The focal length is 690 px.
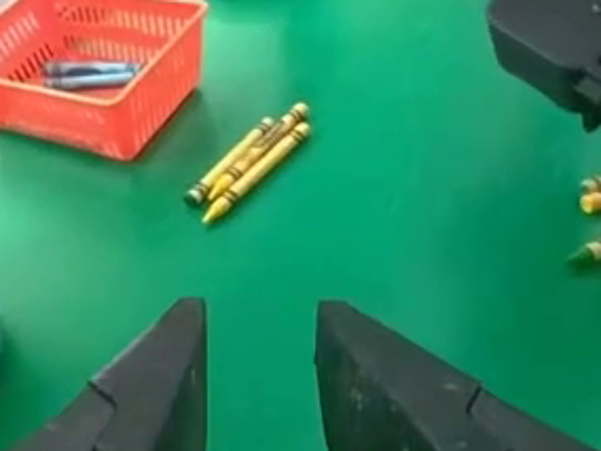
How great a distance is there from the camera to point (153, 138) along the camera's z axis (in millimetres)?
430

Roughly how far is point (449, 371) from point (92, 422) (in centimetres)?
4.1

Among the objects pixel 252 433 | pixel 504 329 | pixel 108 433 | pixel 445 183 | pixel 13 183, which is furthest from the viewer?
pixel 13 183

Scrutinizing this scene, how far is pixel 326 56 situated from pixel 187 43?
10.3 centimetres

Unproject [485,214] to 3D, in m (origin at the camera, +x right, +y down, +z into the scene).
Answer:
(0.092, -0.006, 0.364)

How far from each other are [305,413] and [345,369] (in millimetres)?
214

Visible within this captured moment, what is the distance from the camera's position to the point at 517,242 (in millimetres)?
351

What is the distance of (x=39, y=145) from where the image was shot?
1.435 feet

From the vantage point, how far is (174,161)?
1.358ft

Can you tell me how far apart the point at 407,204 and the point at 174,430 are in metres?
0.32

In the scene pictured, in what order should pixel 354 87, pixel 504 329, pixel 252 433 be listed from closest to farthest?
pixel 252 433
pixel 504 329
pixel 354 87

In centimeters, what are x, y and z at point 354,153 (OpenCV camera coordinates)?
(2.9, -4.2, 40.4)

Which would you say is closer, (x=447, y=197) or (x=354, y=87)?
(x=447, y=197)

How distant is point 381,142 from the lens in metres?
0.41

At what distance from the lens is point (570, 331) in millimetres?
315

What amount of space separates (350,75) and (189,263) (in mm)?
179

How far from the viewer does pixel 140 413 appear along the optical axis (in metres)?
0.07

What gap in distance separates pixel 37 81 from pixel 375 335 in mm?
457

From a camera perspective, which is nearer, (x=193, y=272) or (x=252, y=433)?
(x=252, y=433)

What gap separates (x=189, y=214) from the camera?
1.251 ft

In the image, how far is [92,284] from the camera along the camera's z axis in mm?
352

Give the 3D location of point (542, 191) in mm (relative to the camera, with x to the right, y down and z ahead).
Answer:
(122, -18, 373)
